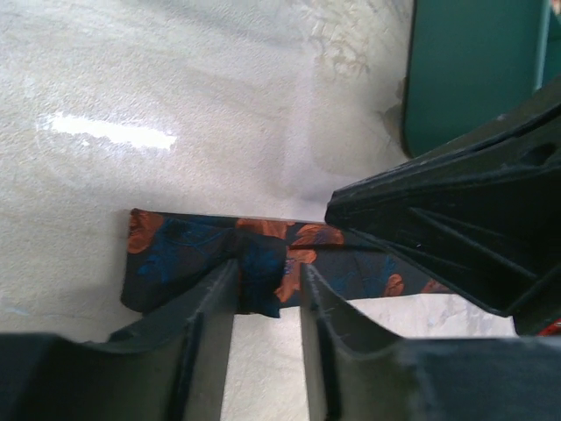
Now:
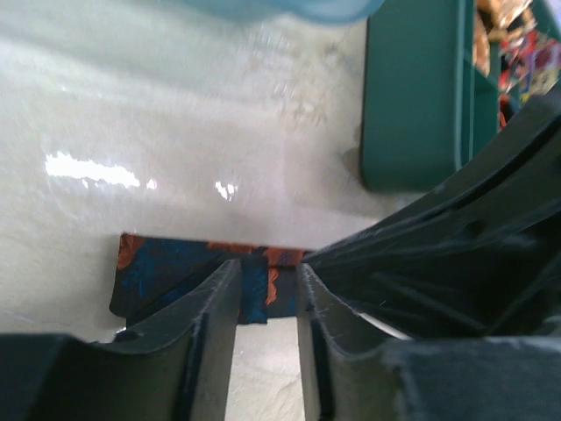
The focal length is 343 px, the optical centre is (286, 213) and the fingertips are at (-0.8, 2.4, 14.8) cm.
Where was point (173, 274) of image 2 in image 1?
[197, 259]
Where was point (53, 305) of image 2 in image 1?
[51, 294]
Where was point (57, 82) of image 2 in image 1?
[41, 6]
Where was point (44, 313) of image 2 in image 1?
[40, 303]
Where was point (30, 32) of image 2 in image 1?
out of view
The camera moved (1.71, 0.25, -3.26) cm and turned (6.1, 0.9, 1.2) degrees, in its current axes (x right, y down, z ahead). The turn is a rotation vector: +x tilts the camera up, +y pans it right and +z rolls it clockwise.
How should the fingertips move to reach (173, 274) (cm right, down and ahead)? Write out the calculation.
In image 1: (197, 259)
Lens distortion: small
Corrected for the turn = (197, 259) rotated by (-6.1, -0.9, -1.2) degrees = (191, 299)
Shift in y = 299 - 274 = 25 px
Pixels from centre = 299 - 213 = 86 px
Depth = (focal length * move down - pixels from centre * move ahead) / shift = (343 * 0.25 - 86 * (-3.26)) / 25 = (85.75 - (-280.36)) / 25 = 366.11 / 25 = 14.6 cm
Right of the camera = (x - centre x) * depth / focal length = (173 - 286) * 14.6 / 343 = -4.8 cm
Down from the camera = (y - centre y) * depth / focal length = (274 - 213) * 14.6 / 343 = 2.6 cm
Offset = (right, down, depth) - fingertips = (-4.8, 2.6, 14.6) - (-0.8, 2.4, 14.8) = (-4.0, 0.2, -0.2) cm
Between the fingers? maybe
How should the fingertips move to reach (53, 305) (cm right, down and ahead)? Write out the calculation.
In image 1: (51, 294)
Lens distortion: small
Corrected for the turn = (51, 294) rotated by (-6.1, -0.9, -1.2) degrees = (37, 340)
Shift in y = 340 - 305 = 35 px
Pixels from centre = 340 - 213 = 127 px
Depth = (focal length * move down - pixels from centre * move ahead) / shift = (343 * 0.25 - 127 * (-3.26)) / 35 = (85.75 - (-414.02)) / 35 = 499.77 / 35 = 14.3 cm
Right of the camera ≈ -9.9 cm
Down from the camera ≈ 3.9 cm
Offset = (right, down, depth) - fingertips = (-9.9, 3.9, 14.3) - (-0.8, 2.4, 14.8) = (-9.1, 1.5, -0.5) cm
Between the fingers? no
